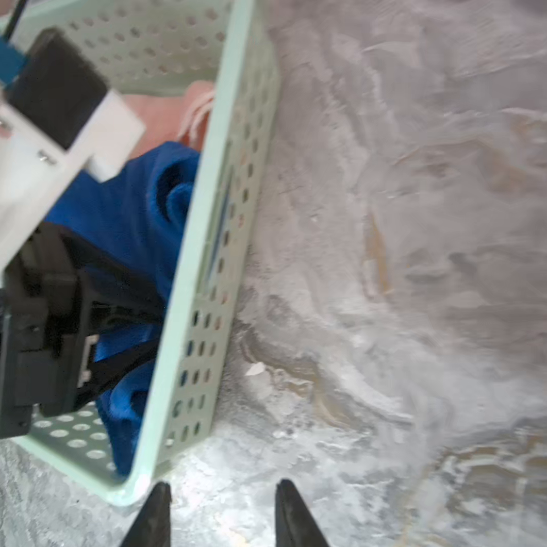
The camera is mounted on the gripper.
Should a planner that only sees the left half of the picture be able to grasp the light green perforated basket located at column 154, row 46?
yes
To keep a napkin apart from the light green perforated basket located at column 154, row 46, which side of the photo, left or right, should it be placed on?
right
